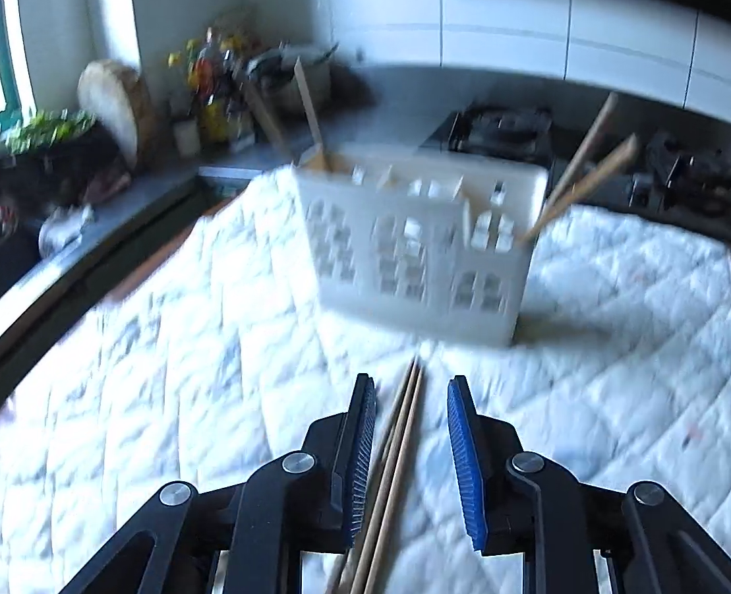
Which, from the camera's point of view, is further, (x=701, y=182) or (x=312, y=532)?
(x=701, y=182)

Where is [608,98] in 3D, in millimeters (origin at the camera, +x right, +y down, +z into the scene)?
(577, -483, 768)

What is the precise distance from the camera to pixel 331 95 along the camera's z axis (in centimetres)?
108.4

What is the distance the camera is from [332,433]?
0.092m

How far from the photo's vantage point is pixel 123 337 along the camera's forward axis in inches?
15.17

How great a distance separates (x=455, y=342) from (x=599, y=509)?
28.2 centimetres

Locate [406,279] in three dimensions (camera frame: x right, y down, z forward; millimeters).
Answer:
(32, -14, 318)

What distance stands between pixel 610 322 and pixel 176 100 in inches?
41.52

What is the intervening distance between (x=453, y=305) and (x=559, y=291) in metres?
0.142

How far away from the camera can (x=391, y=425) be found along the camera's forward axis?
28.6 cm

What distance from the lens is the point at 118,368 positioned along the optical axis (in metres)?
0.357

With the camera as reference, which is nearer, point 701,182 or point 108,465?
point 108,465

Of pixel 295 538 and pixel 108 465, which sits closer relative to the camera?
pixel 295 538

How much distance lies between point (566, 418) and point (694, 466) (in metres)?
0.119

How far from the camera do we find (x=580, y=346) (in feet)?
1.066

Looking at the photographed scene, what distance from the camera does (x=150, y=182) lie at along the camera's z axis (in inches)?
30.85

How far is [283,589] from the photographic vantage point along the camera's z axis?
49mm

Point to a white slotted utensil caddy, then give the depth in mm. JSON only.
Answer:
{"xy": [414, 246], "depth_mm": 294}
